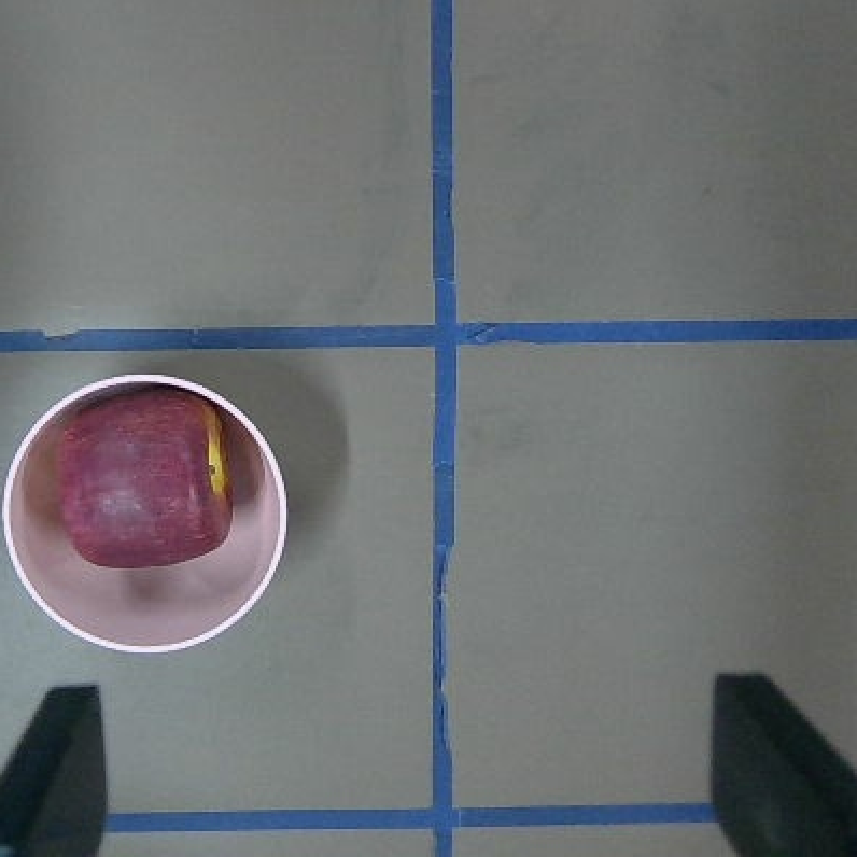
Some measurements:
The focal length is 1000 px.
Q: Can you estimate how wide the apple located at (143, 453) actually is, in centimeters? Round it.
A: 7 centimeters
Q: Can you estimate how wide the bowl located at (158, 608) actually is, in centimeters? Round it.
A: 12 centimeters
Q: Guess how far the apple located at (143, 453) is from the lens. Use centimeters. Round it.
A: 41 centimeters
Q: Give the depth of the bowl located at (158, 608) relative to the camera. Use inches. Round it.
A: 18 inches
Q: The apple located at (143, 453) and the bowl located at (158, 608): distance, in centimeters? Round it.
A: 8 centimeters
